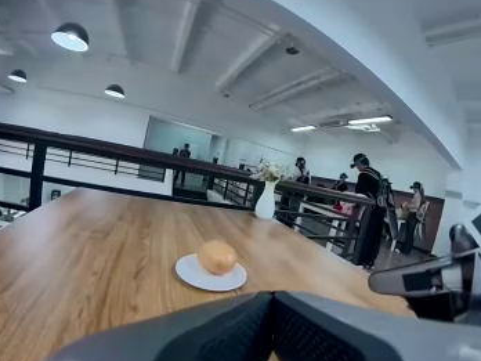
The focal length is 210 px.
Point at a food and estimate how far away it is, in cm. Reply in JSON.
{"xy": [217, 257], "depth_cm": 40.7}
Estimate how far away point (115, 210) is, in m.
0.64
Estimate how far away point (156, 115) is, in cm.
530.9
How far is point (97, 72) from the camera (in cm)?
440.7
